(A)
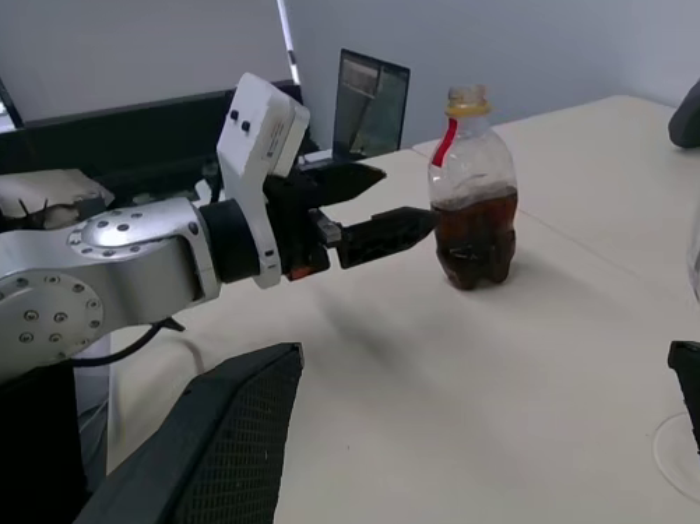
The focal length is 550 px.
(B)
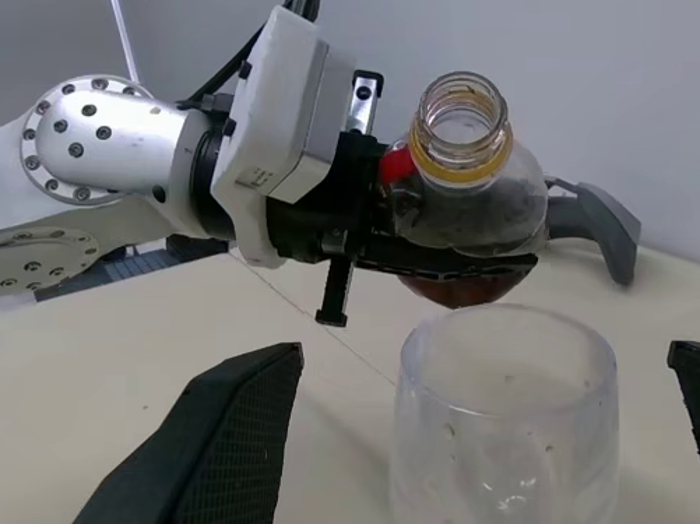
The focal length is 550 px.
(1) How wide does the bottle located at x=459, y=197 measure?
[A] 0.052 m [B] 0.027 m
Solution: [A]
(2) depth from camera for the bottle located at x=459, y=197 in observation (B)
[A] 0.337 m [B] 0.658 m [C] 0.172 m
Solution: [C]
